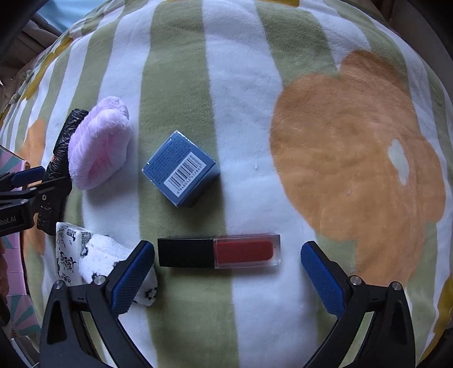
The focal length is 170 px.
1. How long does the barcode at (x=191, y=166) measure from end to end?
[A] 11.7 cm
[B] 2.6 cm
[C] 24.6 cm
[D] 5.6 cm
B
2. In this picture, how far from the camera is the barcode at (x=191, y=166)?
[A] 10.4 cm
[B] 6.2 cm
A
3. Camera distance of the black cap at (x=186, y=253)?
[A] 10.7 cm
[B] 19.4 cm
A
